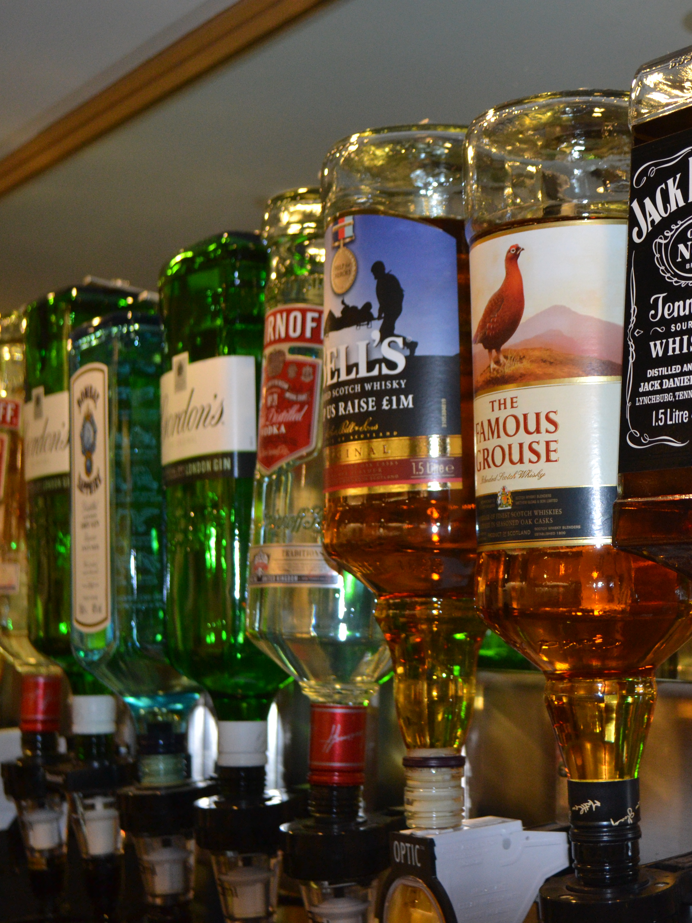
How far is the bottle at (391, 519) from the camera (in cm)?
82.2
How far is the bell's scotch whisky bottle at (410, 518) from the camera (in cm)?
82.2
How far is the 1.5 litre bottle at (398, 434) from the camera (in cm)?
82.2
